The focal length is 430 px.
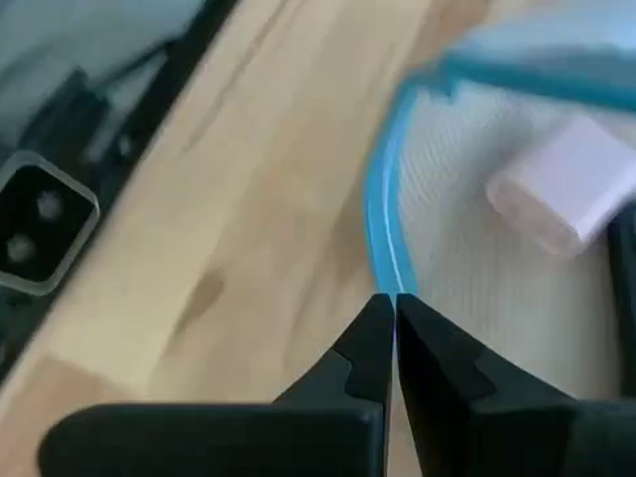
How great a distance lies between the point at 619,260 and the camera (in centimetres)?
16.2

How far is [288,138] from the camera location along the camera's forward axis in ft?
0.670

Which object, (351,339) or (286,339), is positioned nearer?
(351,339)

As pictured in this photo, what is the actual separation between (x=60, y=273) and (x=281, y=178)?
3.95 inches

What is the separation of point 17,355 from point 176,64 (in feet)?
0.498

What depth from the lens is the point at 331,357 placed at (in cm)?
7.0

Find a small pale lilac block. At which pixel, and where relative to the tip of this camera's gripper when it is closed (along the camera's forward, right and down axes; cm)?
(565, 179), offset (6.0, 8.2, -4.3)

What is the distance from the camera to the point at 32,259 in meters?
0.174

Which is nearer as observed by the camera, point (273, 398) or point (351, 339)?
point (351, 339)

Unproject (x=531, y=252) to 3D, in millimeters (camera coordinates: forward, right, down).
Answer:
(175, 91, 6)

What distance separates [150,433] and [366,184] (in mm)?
166

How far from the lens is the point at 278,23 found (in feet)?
0.745

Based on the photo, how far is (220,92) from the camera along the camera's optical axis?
0.711 feet

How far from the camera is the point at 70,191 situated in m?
0.182

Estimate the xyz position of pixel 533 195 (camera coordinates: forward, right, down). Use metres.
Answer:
(0.166, 0.087, -0.017)

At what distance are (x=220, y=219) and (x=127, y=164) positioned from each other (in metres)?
0.055

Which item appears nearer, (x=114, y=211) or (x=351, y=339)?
(x=351, y=339)

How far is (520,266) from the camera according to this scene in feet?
0.568
